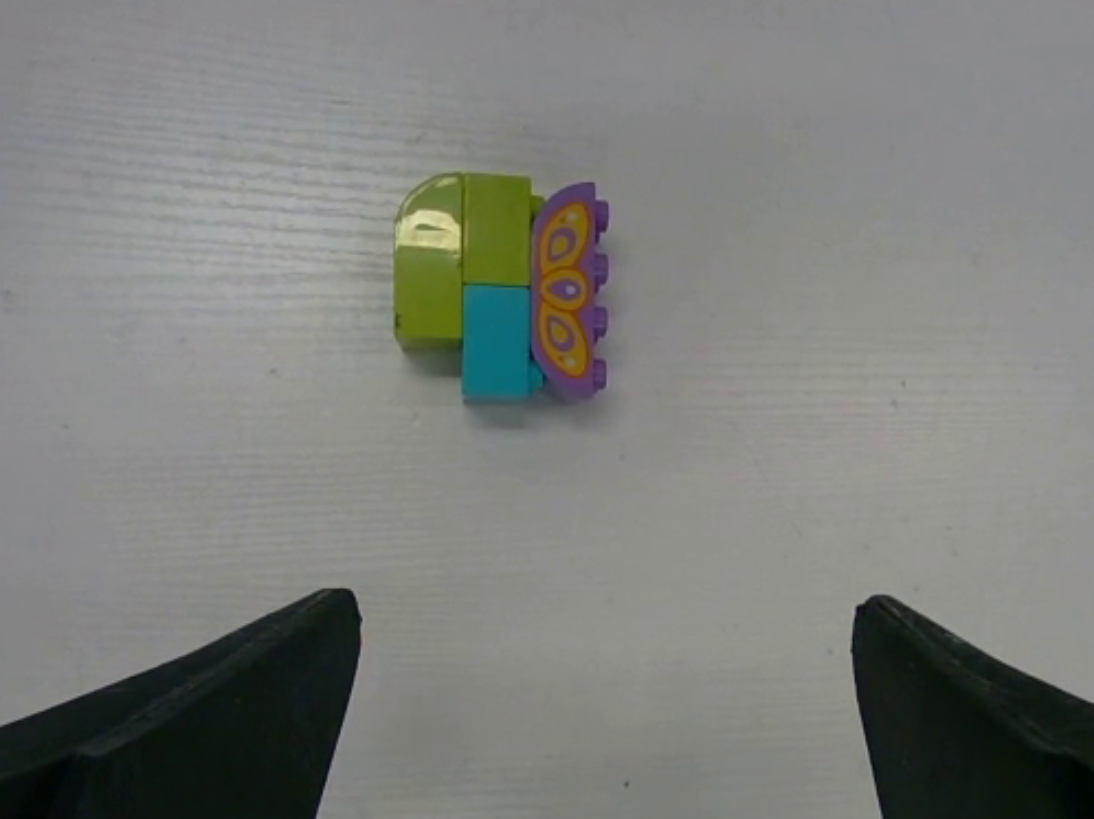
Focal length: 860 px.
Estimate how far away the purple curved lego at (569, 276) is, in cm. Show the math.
Actual size ≈ 6.2 cm
Opposite edges: (568, 398), (571, 185)
Size in the image = √((571 - 568)² + (398 - 185)²) = 213 px
Depth = focal length × actual size / size in the image = 860 × 6.2 / 213 = 25.0 cm
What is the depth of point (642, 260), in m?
0.285
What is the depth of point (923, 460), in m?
0.309
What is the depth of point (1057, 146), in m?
0.312
